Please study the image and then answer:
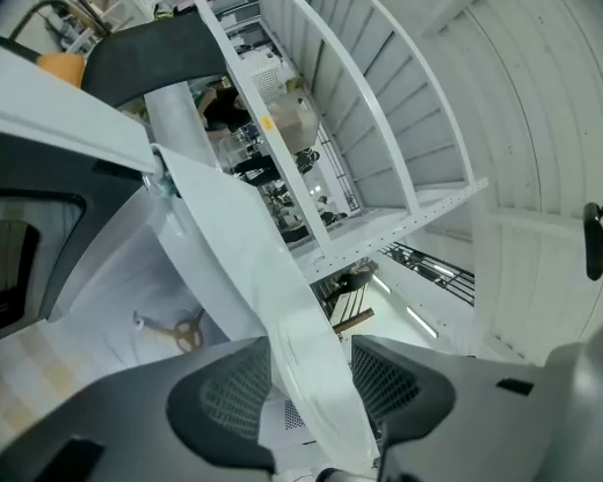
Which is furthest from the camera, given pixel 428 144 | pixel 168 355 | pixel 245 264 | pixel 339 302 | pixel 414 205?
pixel 339 302

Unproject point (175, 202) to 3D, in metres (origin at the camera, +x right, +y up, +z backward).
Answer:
(-0.068, 0.022, -0.084)

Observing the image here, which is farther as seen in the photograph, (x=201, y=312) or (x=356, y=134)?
(x=356, y=134)

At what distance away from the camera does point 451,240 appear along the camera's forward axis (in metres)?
3.25

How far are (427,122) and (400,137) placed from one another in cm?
28.6

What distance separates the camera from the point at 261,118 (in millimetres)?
571

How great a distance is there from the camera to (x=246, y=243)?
138 millimetres

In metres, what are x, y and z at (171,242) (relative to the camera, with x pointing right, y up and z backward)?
(-0.074, 0.000, -0.088)

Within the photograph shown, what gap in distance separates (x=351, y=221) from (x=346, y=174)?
1.204 ft

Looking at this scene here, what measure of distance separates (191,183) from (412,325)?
5.10 meters

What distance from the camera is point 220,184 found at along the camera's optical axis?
145 mm

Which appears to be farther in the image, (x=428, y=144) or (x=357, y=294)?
(x=357, y=294)

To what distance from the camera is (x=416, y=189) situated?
1073mm

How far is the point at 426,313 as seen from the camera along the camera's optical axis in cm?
353.7

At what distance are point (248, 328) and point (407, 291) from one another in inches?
208.01

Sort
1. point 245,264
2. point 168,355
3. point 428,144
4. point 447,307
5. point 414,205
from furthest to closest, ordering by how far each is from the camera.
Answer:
point 447,307, point 428,144, point 414,205, point 168,355, point 245,264

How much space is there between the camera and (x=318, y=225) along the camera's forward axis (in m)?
0.66

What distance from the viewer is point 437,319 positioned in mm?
3143

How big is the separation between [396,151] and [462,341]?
4.05 metres

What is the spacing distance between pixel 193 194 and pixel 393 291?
18.758 ft

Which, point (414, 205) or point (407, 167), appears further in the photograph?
point (407, 167)

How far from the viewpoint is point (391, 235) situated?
2.202 ft

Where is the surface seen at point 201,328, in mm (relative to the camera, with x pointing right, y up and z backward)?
(-190, -161, -282)
